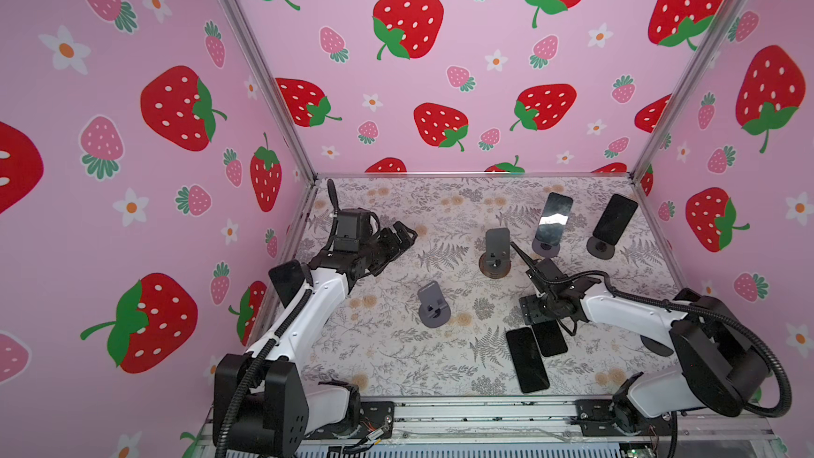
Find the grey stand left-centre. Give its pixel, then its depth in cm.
(434, 312), 85.9 cm
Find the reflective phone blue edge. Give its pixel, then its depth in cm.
(552, 228), 97.3 cm
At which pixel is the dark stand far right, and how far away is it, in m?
(601, 249), 1.038 m
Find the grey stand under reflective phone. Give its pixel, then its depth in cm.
(545, 249), 103.9 cm
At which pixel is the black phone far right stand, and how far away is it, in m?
(619, 211), 0.934 m
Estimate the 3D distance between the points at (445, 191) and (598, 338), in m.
0.646
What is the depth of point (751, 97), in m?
0.789
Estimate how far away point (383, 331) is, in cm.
88.2
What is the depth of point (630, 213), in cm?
93.5
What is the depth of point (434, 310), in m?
0.863
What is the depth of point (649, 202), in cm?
121.4
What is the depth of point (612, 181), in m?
1.220
